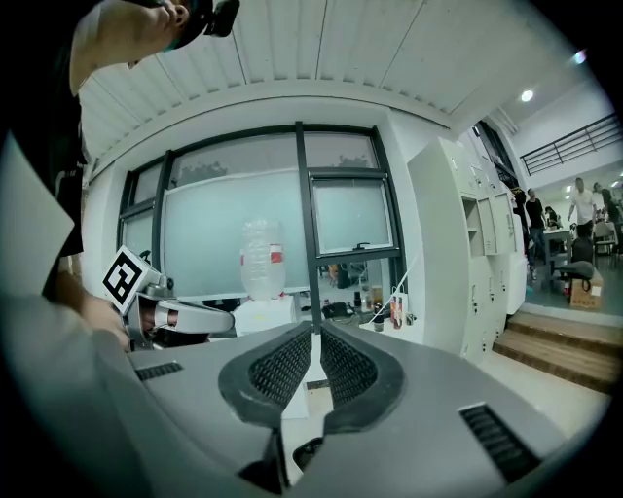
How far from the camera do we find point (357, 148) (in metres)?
1.527

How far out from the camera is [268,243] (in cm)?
75.0

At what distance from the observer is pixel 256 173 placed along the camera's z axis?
136.7 cm

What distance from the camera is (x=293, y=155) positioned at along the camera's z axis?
141.9 centimetres

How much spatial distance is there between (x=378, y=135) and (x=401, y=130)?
0.993 ft

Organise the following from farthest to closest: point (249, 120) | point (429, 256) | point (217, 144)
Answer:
point (217, 144)
point (249, 120)
point (429, 256)

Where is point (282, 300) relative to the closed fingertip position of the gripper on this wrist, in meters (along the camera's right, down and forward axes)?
(-0.169, 0.233, 0.689)

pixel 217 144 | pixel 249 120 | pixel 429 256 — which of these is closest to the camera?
pixel 429 256

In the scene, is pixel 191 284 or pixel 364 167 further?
pixel 364 167

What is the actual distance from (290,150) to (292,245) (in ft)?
3.453

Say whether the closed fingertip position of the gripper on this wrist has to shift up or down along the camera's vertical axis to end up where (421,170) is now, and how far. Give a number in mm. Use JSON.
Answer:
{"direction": "up", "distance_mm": 712}

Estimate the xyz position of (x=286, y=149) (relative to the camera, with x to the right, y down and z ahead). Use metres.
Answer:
(-0.299, -1.097, 1.419)

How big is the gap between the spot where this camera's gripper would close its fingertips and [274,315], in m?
0.666

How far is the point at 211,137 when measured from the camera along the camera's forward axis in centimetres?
130.0

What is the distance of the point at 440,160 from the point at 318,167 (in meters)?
1.057

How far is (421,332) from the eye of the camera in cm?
106.5

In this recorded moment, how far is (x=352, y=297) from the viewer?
1.587 metres

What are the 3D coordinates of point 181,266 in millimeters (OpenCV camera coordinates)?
(-1378, 174, 1226)

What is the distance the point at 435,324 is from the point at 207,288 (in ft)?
6.878

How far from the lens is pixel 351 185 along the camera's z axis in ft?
4.751

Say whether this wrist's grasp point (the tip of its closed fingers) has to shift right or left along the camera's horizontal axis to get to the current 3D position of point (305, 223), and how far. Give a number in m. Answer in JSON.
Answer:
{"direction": "left", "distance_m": 0.072}

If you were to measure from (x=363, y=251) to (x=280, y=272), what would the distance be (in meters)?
0.872

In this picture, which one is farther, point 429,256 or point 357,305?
point 357,305

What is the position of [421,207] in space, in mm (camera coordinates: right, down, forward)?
(917, -355, 1067)

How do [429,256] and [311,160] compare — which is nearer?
[429,256]

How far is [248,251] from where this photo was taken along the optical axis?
736 mm

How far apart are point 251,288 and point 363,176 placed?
1436 mm
